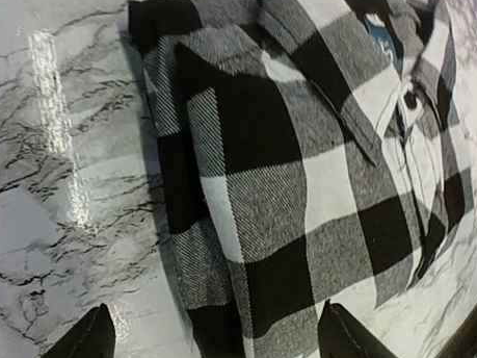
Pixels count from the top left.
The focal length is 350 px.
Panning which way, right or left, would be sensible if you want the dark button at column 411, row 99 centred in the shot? right
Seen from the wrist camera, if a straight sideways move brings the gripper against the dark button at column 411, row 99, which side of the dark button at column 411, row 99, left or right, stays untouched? right
